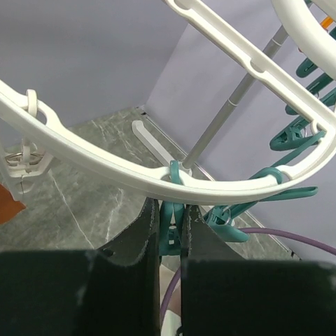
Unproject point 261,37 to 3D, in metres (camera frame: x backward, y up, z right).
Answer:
(-0.621, 0.304, 0.219)

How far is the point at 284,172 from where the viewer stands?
0.141 metres

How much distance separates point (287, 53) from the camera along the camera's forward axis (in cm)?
60.7

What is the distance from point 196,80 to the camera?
0.752 metres

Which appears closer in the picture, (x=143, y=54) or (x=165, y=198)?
(x=165, y=198)

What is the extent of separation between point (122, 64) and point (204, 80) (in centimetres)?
22.8

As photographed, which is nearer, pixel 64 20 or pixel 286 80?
pixel 286 80

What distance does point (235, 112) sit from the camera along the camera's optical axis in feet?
2.387

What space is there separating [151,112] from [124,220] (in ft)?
1.415

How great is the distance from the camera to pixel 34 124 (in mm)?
99

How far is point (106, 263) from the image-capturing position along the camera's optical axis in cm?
3.9

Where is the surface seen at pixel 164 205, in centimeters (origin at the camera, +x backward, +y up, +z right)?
(-12.7, -1.7, -0.2)

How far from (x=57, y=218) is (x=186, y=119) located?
47.0 centimetres

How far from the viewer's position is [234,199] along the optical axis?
0.123 meters

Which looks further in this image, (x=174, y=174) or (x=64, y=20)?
(x=64, y=20)

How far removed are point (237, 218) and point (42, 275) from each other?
2.395 ft

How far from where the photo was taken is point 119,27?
54.2cm
